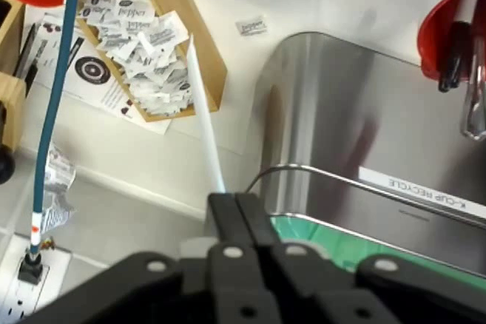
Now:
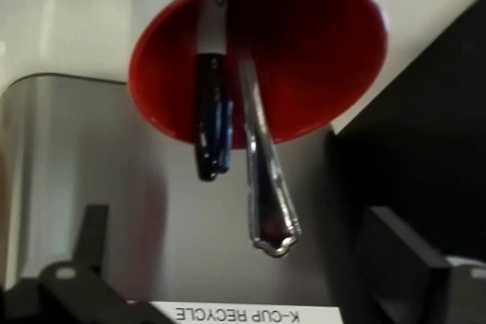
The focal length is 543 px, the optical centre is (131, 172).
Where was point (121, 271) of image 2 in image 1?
[358, 151]
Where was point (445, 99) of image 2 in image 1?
out of view
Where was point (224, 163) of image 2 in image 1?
[456, 82]
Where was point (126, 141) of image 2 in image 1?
[365, 83]
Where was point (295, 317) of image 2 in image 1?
[463, 205]
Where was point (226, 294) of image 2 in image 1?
[420, 181]
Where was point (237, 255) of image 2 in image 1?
[426, 165]
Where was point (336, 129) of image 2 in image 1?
out of view
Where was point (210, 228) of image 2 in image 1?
[414, 144]
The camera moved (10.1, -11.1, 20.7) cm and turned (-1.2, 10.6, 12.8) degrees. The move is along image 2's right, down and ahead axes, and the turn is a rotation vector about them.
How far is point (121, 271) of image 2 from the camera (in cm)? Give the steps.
In image 1: (358, 151)
Lens distortion: small
With the camera's turn undone = (358, 151) rotated by (1.2, -10.6, -12.8) degrees = (238, 105)
Parallax in y = 105 - 271 = -166 px
Pixels from centre = 105 - 172 = -67 px
Depth = (focal length * move down - pixels from centre * move ahead) / parallax = (543 * (-11.1) - (-67) * 20.7) / (-166) = (-6027.3 - (-1386.9)) / (-166) = -4640.4 / (-166) = 28.0 cm
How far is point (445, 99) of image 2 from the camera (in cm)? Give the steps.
In image 1: out of view, so can't triangulate
Depth ~ 31.6 cm
